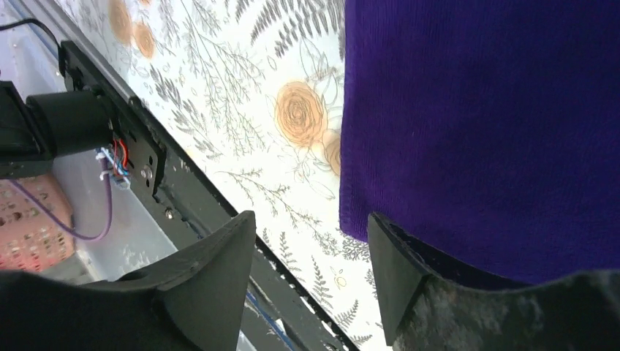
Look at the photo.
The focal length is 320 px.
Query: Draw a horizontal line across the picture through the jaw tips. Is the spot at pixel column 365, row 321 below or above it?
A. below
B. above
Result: A
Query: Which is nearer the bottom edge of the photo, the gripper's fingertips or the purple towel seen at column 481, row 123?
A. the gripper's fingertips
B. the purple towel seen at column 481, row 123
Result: A
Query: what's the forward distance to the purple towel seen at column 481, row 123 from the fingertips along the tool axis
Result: 20 mm.
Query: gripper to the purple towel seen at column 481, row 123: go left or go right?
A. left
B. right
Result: B
